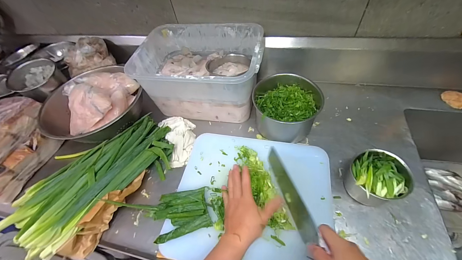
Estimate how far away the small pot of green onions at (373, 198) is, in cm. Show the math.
Endpoints: (342, 178), (413, 178)
Real size ~ 17.2 cm
Apparent size = 413 - 342 = 71 px
Focal length ~ 200 px
Distance from the camera = focal length * real size / apparent size = 200 * 17.2 / 71 = 48.5 cm
